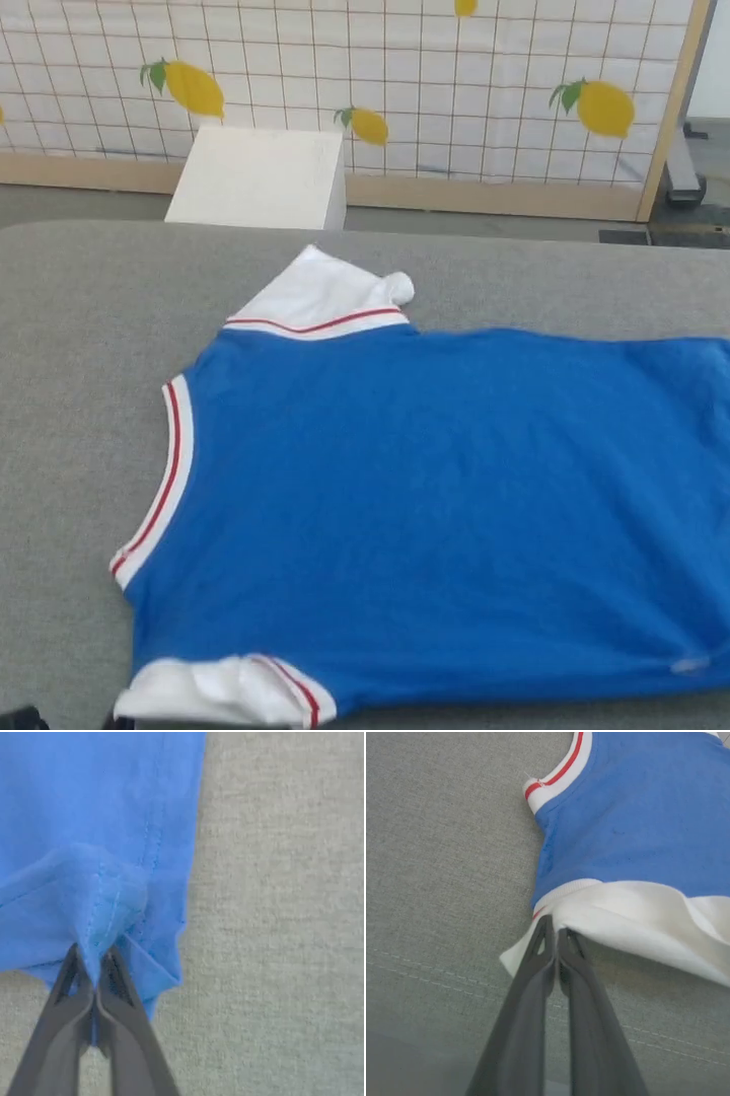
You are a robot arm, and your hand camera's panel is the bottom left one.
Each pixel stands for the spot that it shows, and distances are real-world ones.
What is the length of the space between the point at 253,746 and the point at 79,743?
0.077 meters

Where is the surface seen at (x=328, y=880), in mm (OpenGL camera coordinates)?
(52, 12, -150)

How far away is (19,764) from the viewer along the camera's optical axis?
163 mm

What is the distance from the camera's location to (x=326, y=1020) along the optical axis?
0.472 ft

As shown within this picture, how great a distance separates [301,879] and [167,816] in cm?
5.6

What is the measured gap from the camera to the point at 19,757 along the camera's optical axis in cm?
16.4

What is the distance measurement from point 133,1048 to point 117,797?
11.9 cm

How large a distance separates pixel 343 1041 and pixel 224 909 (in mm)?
61

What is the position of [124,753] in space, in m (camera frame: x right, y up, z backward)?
(-0.025, 0.073, -0.161)

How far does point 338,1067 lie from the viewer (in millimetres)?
141

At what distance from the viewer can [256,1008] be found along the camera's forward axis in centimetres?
14.5

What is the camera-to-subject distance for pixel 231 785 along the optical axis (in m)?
0.158

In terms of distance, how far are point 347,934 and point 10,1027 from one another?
0.466 feet

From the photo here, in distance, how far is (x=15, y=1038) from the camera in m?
0.150

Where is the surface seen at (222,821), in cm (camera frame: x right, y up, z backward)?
(1.6, 3.8, -15.6)

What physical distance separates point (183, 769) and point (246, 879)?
53 millimetres

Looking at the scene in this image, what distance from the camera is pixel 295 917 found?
0.488 ft

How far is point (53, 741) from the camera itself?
6.44 inches
